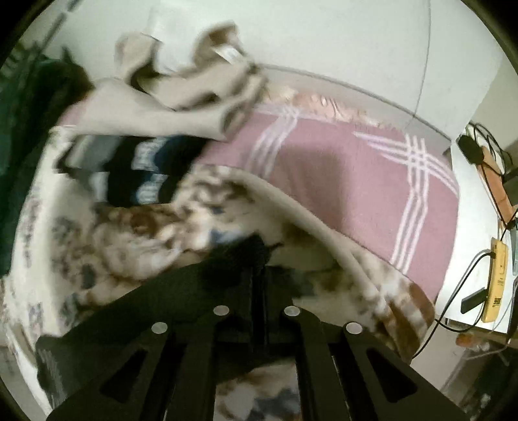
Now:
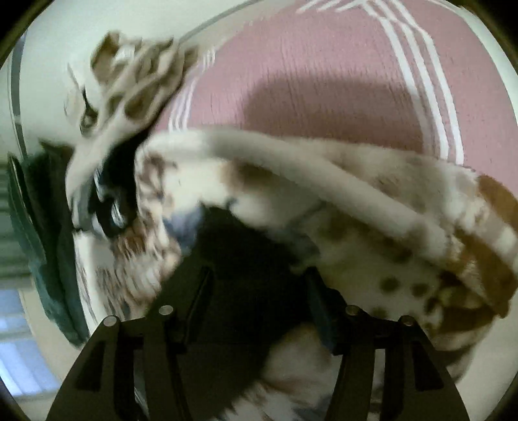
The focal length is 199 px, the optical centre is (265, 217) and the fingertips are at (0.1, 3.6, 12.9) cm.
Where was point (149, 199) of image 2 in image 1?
[201, 205]
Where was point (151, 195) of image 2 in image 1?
[207, 203]
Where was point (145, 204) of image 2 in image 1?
[192, 204]
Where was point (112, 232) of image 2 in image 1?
[122, 202]
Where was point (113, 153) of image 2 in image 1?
[183, 144]
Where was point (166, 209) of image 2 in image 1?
[220, 223]
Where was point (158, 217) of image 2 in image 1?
[201, 221]
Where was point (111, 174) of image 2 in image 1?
[171, 159]
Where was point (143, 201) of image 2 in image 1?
[191, 201]
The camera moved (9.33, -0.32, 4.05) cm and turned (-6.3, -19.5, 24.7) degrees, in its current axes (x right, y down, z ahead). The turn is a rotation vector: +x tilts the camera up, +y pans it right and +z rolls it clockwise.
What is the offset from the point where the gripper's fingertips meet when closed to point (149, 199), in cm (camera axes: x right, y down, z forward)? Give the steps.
In image 1: (201, 205)
Lens distortion: too large to triangulate
Depth by eye: about 14.1 cm
Right of the camera: about -9.4 cm
Down from the camera: about -1.4 cm
Offset = (right, down, depth) - fingertips = (-9.4, -1.4, 14.1) - (0.1, 3.6, 12.9) = (-9.5, -5.0, 1.2) cm
Between the fingers? no
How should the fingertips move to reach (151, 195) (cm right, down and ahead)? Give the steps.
In image 1: (207, 203)
Lens distortion: too large to triangulate
Depth by eye: about 13.8 cm
Right of the camera: about -9.0 cm
Down from the camera: about -1.7 cm
Offset = (right, down, depth) - fingertips = (-9.0, -1.7, 13.8) - (0.1, 3.6, 12.9) = (-9.1, -5.3, 0.9) cm
Between the fingers? no
